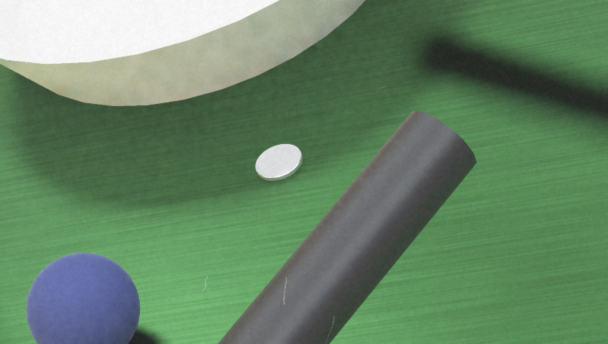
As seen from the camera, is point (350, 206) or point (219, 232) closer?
point (350, 206)

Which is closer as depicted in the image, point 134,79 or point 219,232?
point 219,232

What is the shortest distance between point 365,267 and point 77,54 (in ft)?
1.106

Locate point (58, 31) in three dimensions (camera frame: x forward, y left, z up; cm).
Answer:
(70.4, 11.4, 6.5)

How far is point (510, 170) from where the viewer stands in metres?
0.551

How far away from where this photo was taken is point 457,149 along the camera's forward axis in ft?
1.271

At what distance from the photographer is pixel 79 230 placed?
0.601 meters

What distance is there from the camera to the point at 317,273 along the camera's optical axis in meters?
0.376

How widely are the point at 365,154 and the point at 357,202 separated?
20.0 cm

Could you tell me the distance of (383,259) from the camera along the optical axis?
38.1cm

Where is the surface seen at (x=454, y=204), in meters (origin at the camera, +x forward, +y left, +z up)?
(0.547, -0.054, -0.012)

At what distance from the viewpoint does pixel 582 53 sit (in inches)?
23.09

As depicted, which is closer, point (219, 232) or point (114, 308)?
point (114, 308)

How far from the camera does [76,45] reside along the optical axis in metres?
0.691

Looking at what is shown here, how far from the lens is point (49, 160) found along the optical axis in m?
0.641

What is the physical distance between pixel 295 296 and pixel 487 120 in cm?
21.9

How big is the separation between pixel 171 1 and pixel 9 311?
18.2 centimetres
